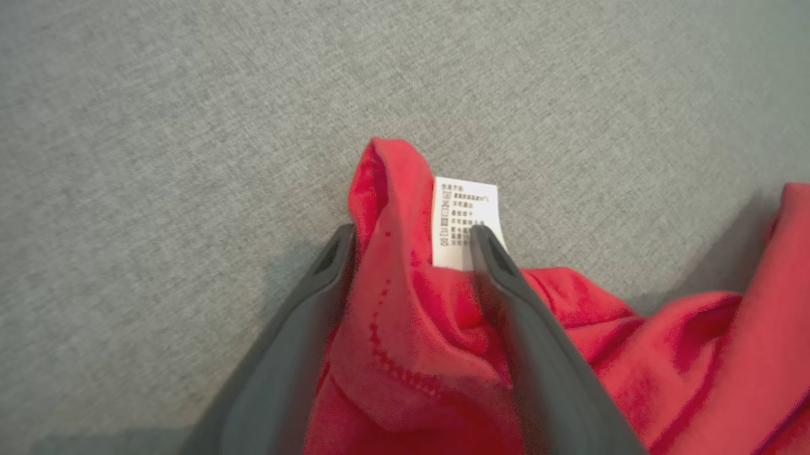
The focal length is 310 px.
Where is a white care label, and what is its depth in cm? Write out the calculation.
Position in the image: (466, 209)
Opposite edges: (468, 181), (468, 270)
Span in pixels = 270 - 181 = 89 px
Actual span ~ 3.1 cm
Distance from the camera = focal length * actual span / span in pixels = 310 * 3.1 / 89 = 10.8 cm
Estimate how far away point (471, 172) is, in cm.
11.4
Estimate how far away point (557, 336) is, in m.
0.067
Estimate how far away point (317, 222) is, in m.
0.098
